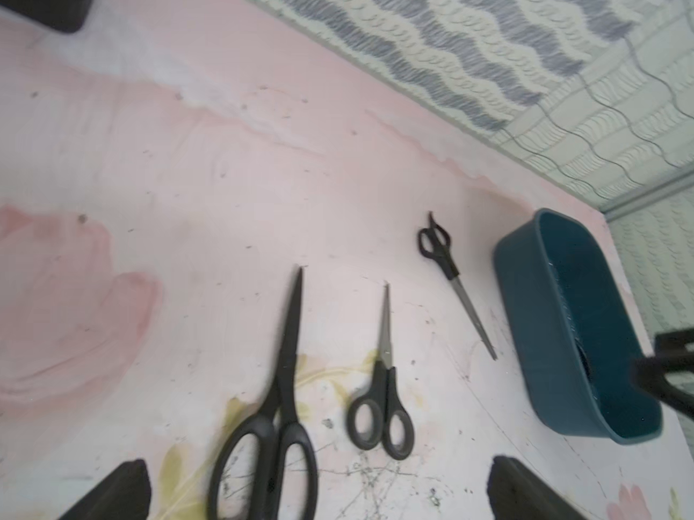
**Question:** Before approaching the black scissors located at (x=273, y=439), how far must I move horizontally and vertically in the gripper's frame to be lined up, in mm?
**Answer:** left by 28 mm; down by 101 mm

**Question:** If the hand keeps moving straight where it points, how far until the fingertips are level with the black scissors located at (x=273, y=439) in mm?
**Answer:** 98 mm

